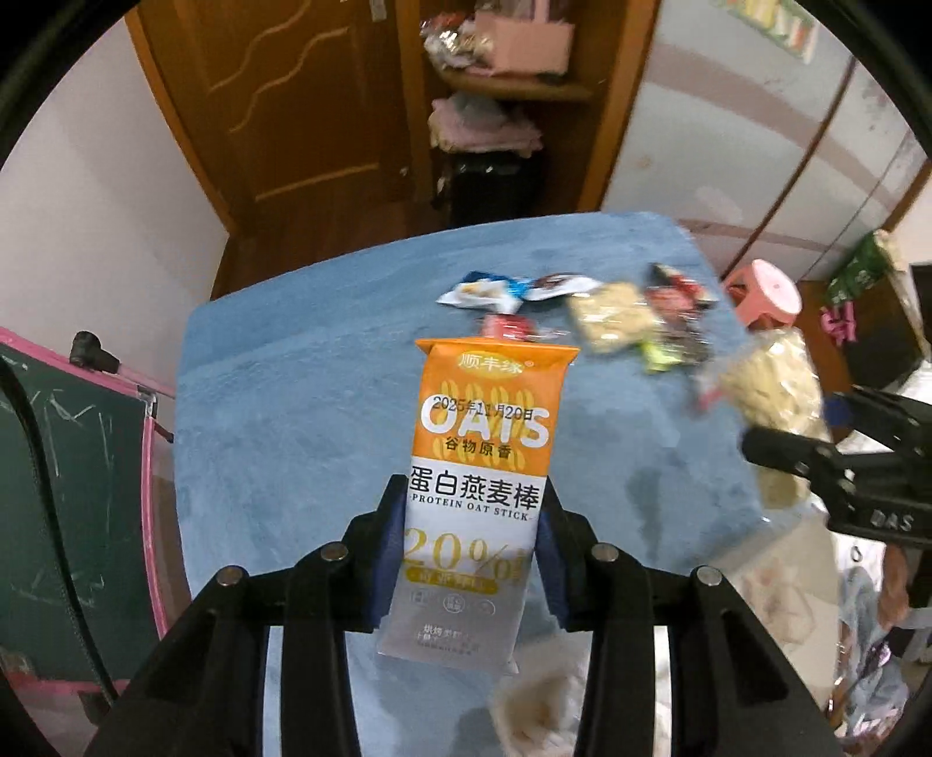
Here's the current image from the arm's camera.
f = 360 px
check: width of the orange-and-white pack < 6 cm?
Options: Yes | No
Yes
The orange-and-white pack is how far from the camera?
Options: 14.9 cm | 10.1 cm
10.1 cm
